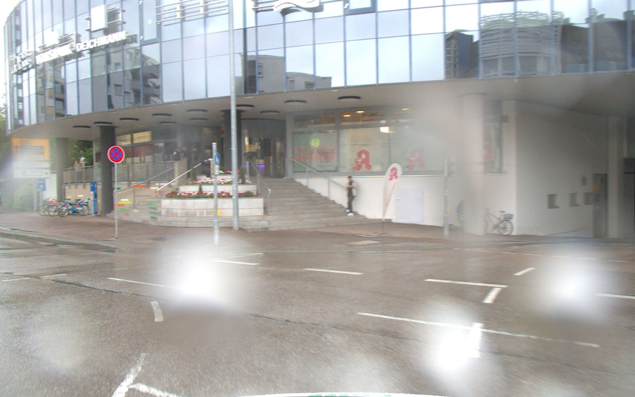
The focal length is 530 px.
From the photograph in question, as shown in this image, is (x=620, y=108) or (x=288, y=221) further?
(x=620, y=108)

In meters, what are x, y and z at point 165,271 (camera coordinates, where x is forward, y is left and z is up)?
(11.88, 3.49, -1.61)

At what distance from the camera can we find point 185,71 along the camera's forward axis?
884 inches

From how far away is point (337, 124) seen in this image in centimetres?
2530

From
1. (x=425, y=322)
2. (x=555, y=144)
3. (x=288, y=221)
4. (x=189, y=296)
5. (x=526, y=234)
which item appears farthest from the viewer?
(x=555, y=144)

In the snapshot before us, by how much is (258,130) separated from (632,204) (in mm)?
23775

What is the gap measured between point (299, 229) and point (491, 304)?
47.7ft

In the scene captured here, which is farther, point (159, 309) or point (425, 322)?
point (159, 309)

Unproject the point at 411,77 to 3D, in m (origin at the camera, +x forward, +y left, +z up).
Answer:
(19.02, -3.17, 4.01)

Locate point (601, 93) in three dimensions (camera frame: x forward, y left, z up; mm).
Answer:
(21894, -11427, 3959)

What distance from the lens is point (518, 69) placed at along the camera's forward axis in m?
18.5

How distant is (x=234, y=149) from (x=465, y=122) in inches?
371

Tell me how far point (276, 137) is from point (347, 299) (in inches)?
835

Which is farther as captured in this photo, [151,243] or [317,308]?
[151,243]

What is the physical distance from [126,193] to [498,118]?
20114mm

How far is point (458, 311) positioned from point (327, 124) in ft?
69.4

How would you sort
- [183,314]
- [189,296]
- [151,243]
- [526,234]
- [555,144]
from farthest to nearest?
[555,144], [526,234], [151,243], [189,296], [183,314]

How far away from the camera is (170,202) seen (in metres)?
23.2

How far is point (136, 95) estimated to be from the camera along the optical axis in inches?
776

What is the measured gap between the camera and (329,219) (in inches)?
931

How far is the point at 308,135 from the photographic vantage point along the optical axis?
25934 millimetres

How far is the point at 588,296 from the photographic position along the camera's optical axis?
332 inches

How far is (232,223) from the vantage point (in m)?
21.6
